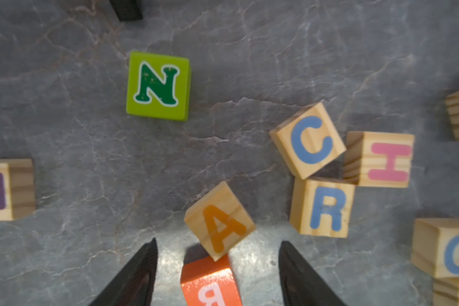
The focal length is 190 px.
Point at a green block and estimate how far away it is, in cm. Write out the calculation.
Position in the image: (158, 74)
Edges: (128, 82), (189, 89)
Size in pixels = √((189 - 128)² + (89 - 82)²) = 61 px
Real size ≈ 3.0 cm
Depth = focal length × real size / size in pixels = 190 × 3.0 / 61 = 9.3 cm
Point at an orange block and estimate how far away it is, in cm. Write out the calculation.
Position in the image: (207, 278)
Edges: (184, 297), (235, 282)
Size in pixels = √((235 - 184)² + (297 - 282)²) = 53 px
Real size ≈ 3.0 cm
Depth = focal length × real size / size in pixels = 190 × 3.0 / 53 = 10.8 cm
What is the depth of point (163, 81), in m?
0.093
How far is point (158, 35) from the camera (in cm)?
10.8
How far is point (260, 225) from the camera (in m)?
0.120
